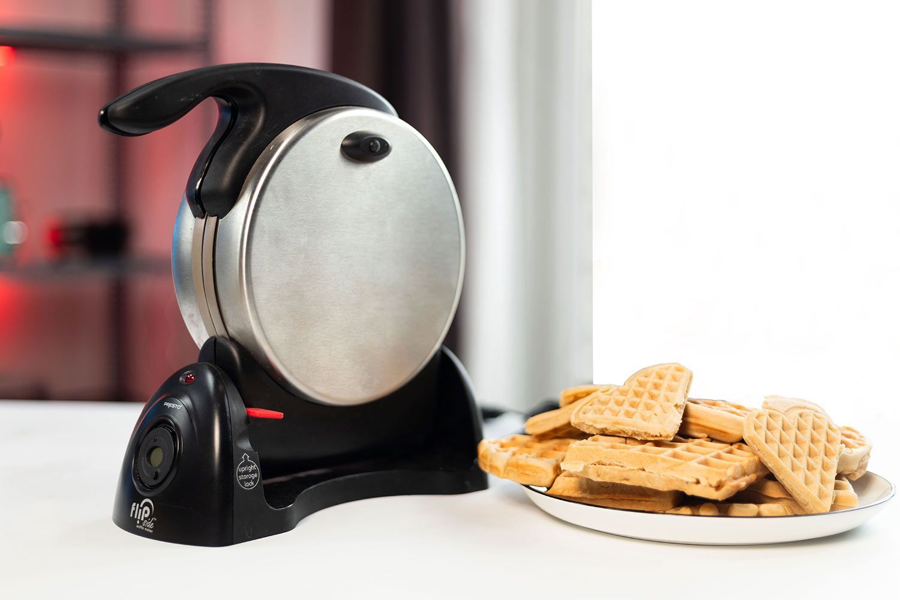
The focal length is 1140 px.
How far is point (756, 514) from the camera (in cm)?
73.5
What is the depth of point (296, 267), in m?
0.808
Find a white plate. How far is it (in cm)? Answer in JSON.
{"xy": [720, 524], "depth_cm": 72.8}
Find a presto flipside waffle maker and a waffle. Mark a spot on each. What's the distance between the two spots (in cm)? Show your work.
Presto flipside waffle maker: pixel (302, 312), depth ≈ 81.2 cm
Waffle: pixel (667, 464), depth ≈ 72.9 cm
Gap in the image plane ≈ 26.3 cm
Depth gap = 81.2 − 72.9 = 8.3 cm
Straight-line distance = √(gap in the image plane² + depth gap²) = √(26.3² + 8.3²) = 27.6 cm
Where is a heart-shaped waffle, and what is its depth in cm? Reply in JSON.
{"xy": [638, 405], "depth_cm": 79.6}
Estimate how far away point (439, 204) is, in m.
0.900
